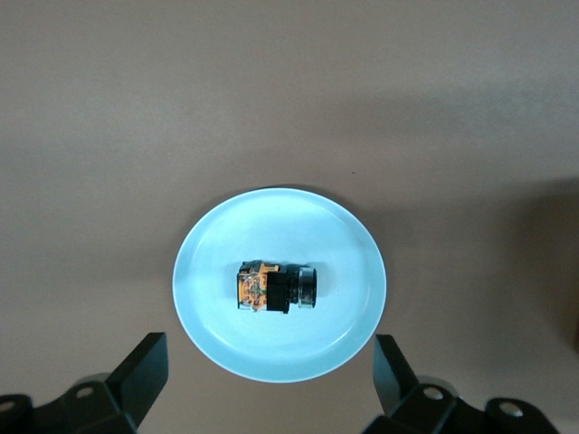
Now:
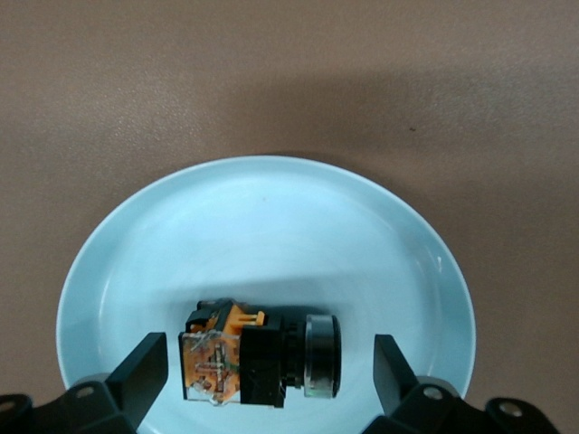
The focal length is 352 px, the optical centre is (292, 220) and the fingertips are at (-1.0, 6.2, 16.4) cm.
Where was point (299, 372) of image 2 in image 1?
[296, 294]
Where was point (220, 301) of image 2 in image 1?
[254, 261]
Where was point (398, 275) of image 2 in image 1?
[348, 248]
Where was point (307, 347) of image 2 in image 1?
[299, 282]
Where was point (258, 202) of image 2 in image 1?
[275, 209]
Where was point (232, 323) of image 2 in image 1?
[262, 270]
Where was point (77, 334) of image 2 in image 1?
[182, 279]
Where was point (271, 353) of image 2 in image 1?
[282, 284]
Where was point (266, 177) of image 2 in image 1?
[279, 197]
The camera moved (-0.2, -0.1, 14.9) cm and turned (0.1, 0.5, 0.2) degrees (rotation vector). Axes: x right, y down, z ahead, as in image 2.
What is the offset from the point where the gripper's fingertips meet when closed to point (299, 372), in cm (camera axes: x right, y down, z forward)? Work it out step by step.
In image 1: (296, 294)
Lens distortion: small
Without the rotation = (296, 294) rotated by (-0.1, -0.5, -0.2) degrees = (293, 295)
Disparity in y = 295 - 372 = -77 px
Pixels from centre = 295 - 220 = 75 px
Depth = (focal length × move down - pixels from centre × move ahead) / disparity = (352 × (-0.1) - 75 × 14.9) / (-77) = (-35.2 - 1117.5) / (-77) = -1152.7 / (-77) = 15.0 cm
Right of the camera = (x - centre x) × depth / focal length = (299 - 292) × 15.0 / 352 = 0.3 cm
Down from the camera = (y - centre y) × depth / focal length = (372 - 220) × 15.0 / 352 = 6.5 cm
Offset = (right, down, depth) - fingertips = (0.3, 6.5, 15.0) - (-1.0, 6.2, 16.4) = (1.3, 0.3, -1.4) cm
Would closing now pinch that exact spot? yes
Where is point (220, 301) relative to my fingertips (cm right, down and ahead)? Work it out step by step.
In image 1: (254, 261)
Lens distortion: small
Without the rotation = (254, 261) rotated by (-0.1, -0.5, -0.2) degrees = (251, 262)
Disparity in y = 262 - 301 = -39 px
Pixels from centre = 262 - 220 = 42 px
Depth = (focal length × move down - pixels from centre × move ahead) / disparity = (352 × (-0.1) - 42 × 14.9) / (-39) = (-35.2 - 625.8) / (-39) = -661 / (-39) = 16.9 cm
Right of the camera = (x - centre x) × depth / focal length = (220 - 292) × 16.9 / 352 = -3.5 cm
Down from the camera = (y - centre y) × depth / focal length = (301 - 220) × 16.9 / 352 = 3.9 cm
Offset = (right, down, depth) - fingertips = (-3.5, 3.9, 16.9) - (-1.0, 6.2, 16.4) = (-2.5, -2.3, 0.5) cm
Would closing now pinch that exact spot? no
